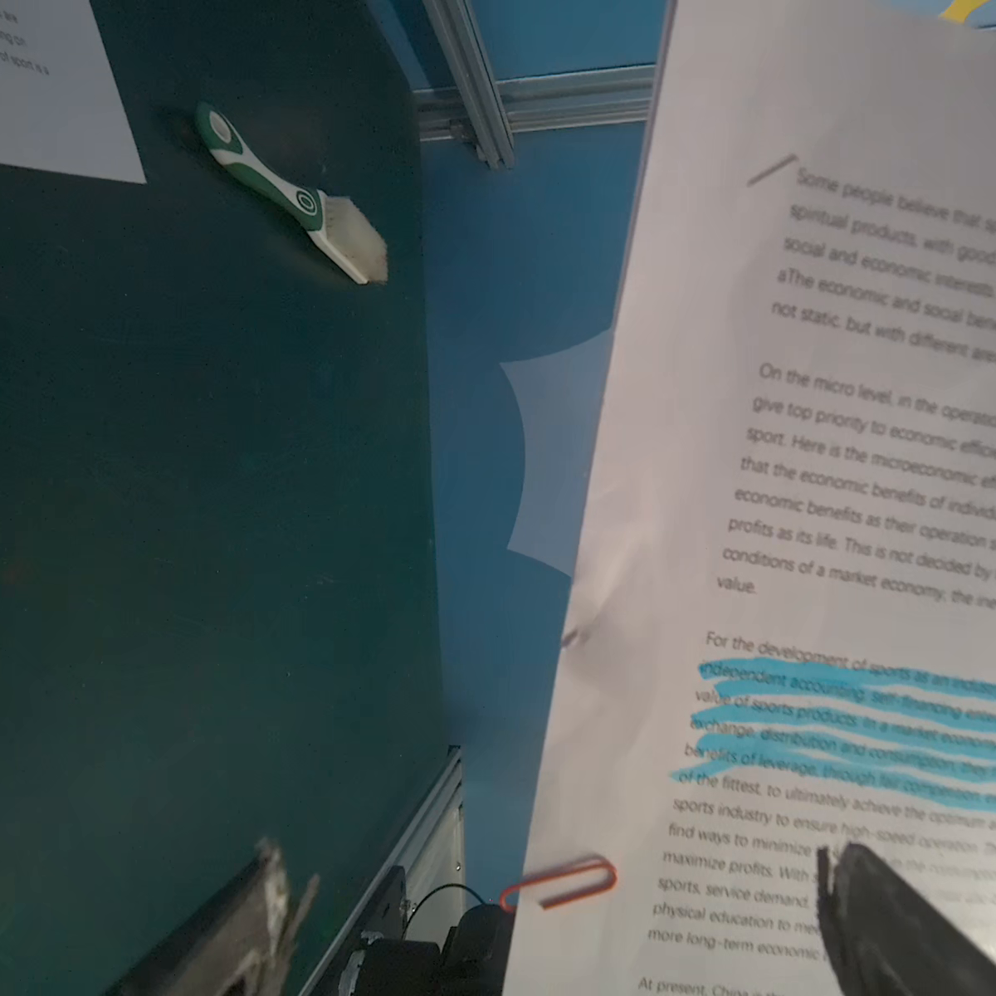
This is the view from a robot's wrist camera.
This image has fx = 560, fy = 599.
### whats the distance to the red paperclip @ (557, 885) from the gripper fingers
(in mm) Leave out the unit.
68

